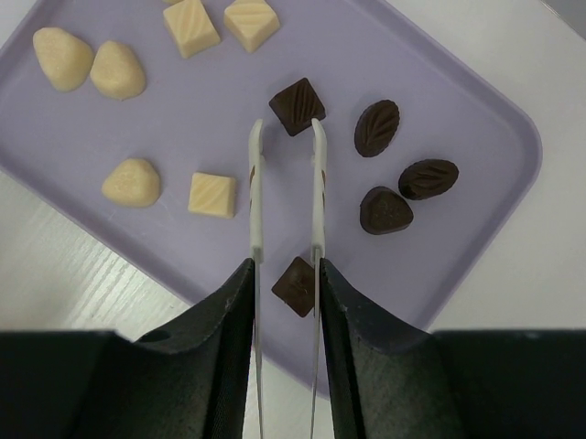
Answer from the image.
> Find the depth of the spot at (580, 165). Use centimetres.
Approximately 24.1 cm.
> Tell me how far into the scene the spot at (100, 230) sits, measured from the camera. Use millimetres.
It's about 224 mm away.
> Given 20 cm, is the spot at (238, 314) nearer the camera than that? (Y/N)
Y
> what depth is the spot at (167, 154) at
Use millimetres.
The depth is 227 mm.
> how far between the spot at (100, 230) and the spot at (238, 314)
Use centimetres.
I get 16.5 cm.
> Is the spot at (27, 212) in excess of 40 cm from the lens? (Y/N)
N
